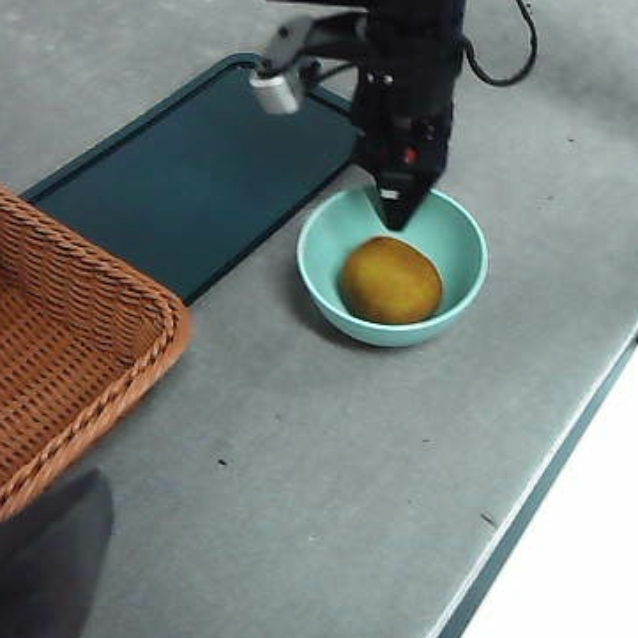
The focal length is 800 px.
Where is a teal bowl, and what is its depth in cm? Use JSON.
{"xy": [444, 232], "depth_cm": 54.3}
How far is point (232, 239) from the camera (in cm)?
57.7
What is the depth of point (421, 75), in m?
0.440
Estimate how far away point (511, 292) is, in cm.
56.4
